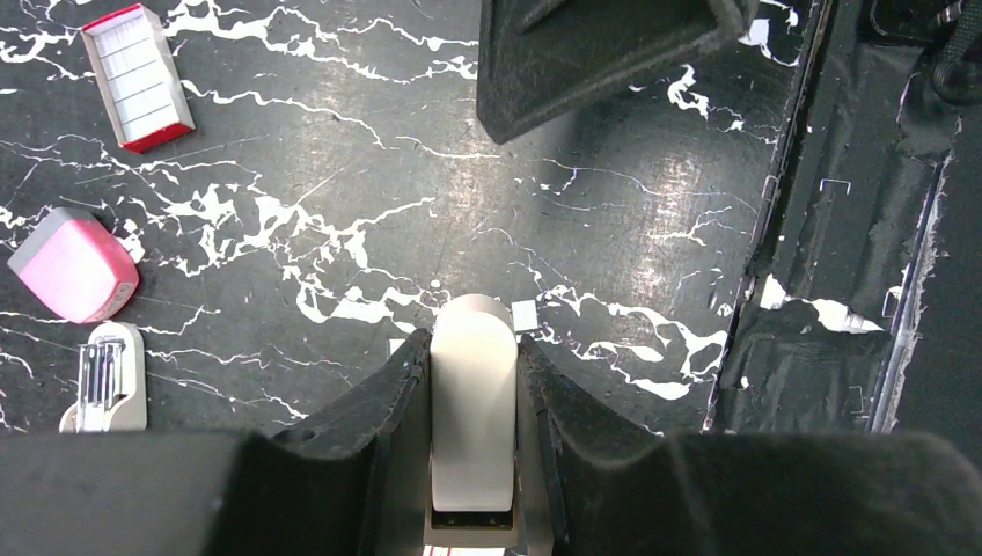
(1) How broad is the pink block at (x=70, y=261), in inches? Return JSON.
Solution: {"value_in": 2.2}
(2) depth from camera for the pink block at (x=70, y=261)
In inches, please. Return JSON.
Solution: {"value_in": 10.0}
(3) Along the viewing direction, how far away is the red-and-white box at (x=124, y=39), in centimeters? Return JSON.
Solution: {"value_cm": 26.6}
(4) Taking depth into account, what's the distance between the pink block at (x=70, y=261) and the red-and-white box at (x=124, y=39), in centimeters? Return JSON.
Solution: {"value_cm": 12.1}
